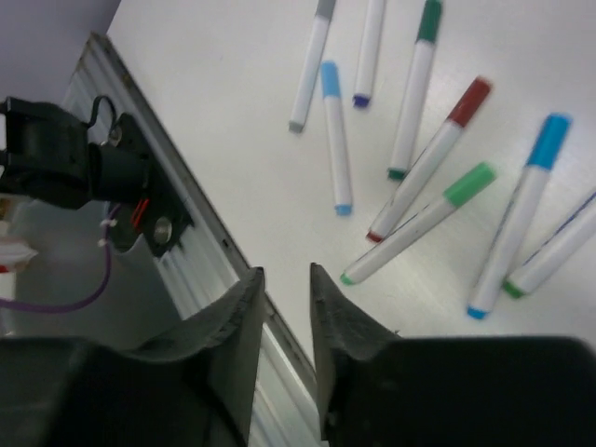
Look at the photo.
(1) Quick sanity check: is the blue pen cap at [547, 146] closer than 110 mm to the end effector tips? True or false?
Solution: False.
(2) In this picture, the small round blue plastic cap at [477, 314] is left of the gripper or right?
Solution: Right.
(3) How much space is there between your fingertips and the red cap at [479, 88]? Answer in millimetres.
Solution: 168 mm.
